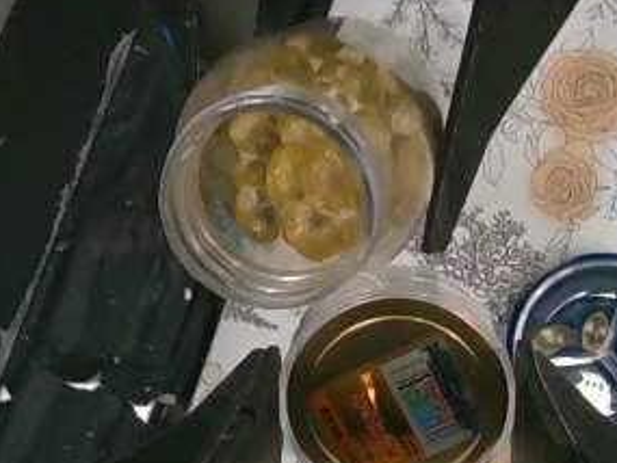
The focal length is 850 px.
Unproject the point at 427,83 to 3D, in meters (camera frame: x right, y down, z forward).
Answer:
(0.026, -0.032, 0.186)

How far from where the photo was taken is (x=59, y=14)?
0.383 meters

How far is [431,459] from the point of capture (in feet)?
0.457

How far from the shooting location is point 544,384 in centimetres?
12.3

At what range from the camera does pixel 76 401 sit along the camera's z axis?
1.128 ft

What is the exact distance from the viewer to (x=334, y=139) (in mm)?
132

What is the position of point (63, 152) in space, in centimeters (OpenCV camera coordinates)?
(-10.0, -3.2, 36.7)

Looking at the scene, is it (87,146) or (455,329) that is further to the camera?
(87,146)

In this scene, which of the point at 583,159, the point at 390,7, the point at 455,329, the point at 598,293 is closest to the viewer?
the point at 455,329

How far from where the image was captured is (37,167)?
36.7cm

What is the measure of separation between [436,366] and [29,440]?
9.90 inches

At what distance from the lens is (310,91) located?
0.144 metres

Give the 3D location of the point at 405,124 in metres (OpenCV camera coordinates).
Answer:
(0.018, -0.020, 0.159)

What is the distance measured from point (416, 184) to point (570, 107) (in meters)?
0.204

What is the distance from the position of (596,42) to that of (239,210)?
254mm

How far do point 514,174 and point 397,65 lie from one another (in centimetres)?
17.6

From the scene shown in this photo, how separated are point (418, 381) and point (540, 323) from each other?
0.613ft

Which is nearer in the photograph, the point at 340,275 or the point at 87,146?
the point at 340,275

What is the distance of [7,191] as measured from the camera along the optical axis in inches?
14.42

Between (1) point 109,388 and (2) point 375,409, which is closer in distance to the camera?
(2) point 375,409

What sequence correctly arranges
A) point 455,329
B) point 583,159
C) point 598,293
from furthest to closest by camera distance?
point 583,159, point 598,293, point 455,329

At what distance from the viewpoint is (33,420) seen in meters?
0.344
